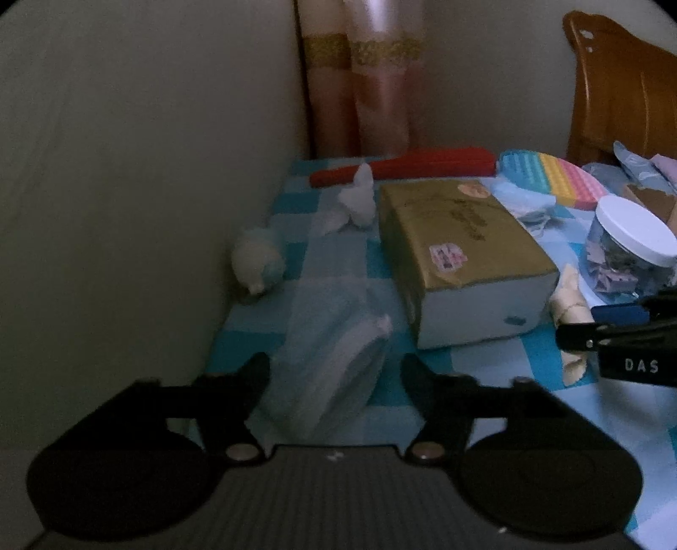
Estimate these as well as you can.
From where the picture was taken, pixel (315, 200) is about 36.3 centimeters away.
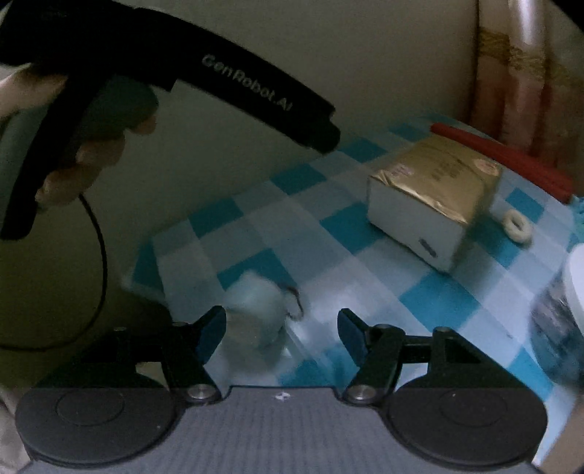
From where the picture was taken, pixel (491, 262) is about 20.3 centimeters away.
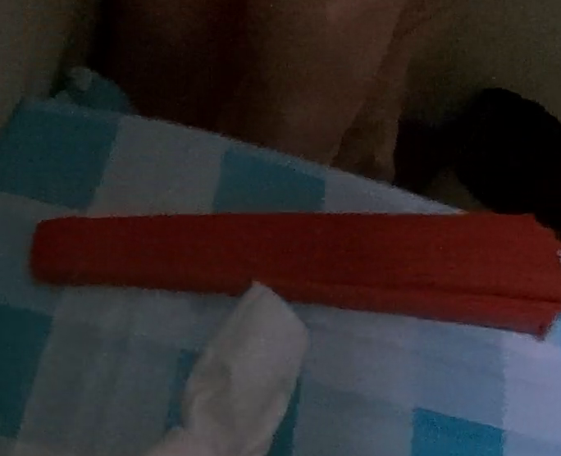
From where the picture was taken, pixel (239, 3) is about 39.6 centimeters away.
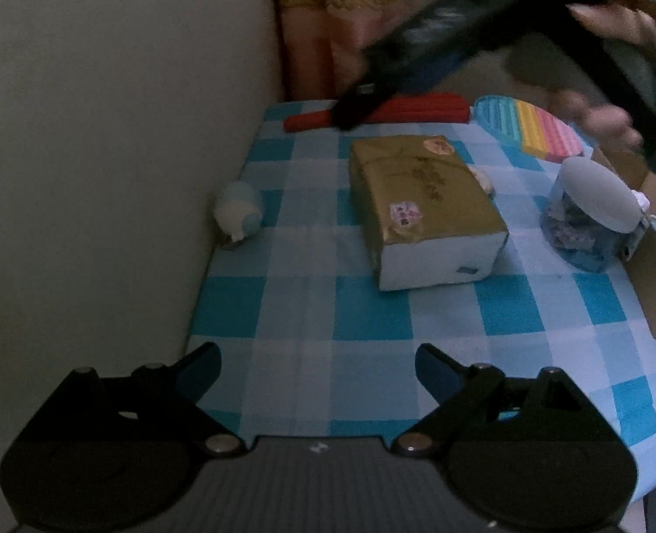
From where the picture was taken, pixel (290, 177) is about 33.9 centimeters away.
